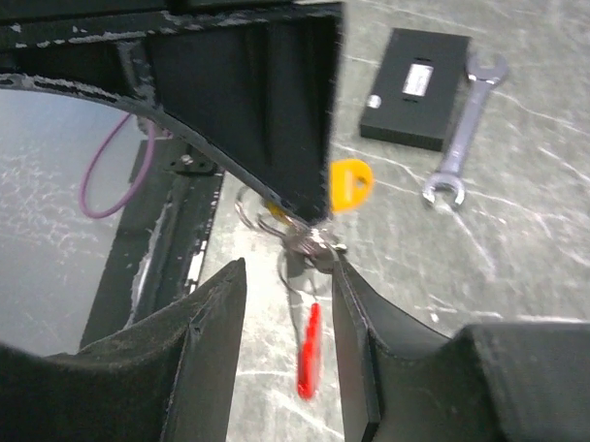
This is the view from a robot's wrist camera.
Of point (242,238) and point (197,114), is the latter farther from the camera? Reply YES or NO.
NO
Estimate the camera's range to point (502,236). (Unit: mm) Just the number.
433
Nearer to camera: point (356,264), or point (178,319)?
point (178,319)
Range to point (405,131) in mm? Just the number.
477
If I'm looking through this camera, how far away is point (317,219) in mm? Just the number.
170
